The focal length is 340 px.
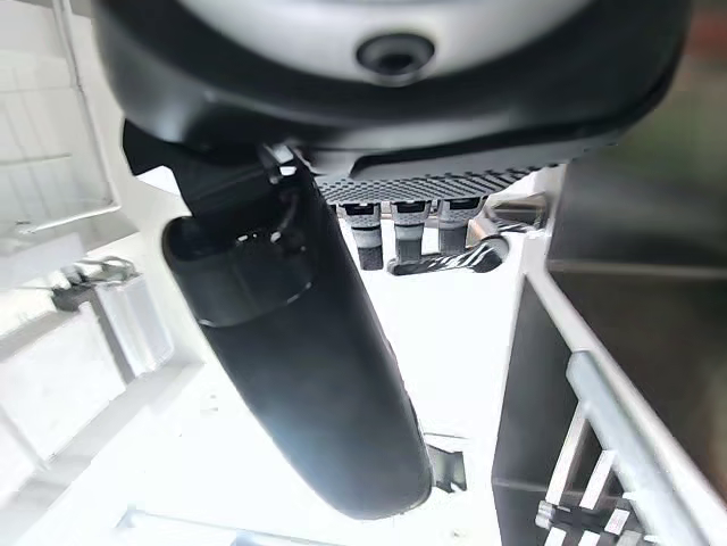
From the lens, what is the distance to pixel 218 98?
44mm

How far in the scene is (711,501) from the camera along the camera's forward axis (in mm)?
118

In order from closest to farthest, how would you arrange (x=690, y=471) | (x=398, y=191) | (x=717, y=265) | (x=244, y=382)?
(x=244, y=382) → (x=398, y=191) → (x=690, y=471) → (x=717, y=265)

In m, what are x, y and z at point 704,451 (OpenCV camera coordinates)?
(0.139, 0.068, 0.137)

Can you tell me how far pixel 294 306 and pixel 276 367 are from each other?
1.3 centimetres

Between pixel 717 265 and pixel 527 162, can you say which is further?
pixel 717 265

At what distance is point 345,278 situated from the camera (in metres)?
0.06

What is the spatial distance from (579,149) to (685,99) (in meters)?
0.28

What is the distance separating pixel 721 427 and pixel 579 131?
6.93 inches

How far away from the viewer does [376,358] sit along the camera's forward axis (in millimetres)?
66

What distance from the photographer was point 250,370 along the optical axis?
62 millimetres

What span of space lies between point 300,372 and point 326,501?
0.133 ft

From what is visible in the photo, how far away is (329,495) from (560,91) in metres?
0.09

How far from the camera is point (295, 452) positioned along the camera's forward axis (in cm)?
7.2

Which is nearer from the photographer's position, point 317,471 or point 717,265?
point 317,471

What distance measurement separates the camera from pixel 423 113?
0.05m

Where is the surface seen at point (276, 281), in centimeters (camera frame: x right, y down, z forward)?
(-1.4, 0.0, 5.5)

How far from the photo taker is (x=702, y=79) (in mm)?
228

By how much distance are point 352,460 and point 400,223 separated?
11.3 centimetres

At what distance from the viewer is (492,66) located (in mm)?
44

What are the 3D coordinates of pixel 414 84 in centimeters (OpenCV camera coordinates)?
(0.7, -2.7, 4.6)

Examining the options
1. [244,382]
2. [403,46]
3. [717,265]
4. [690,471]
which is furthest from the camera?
[717,265]
